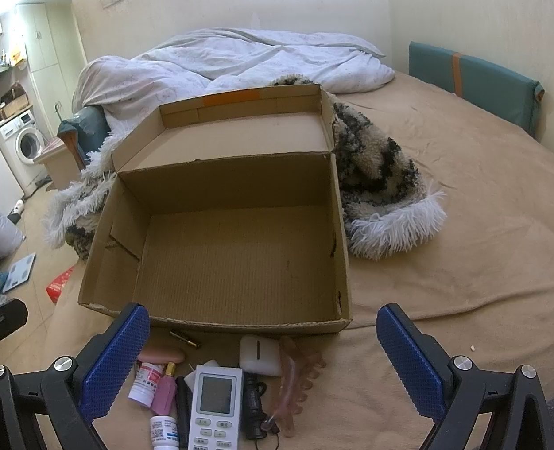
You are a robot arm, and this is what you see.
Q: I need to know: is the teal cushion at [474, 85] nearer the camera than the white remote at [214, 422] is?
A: no
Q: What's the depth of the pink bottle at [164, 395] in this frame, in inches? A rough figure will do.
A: 9 inches
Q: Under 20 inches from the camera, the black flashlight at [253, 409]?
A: yes
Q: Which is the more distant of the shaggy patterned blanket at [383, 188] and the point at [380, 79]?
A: the point at [380, 79]
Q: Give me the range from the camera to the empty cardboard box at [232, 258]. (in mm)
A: 356 millimeters
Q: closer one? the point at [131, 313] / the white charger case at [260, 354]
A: the point at [131, 313]
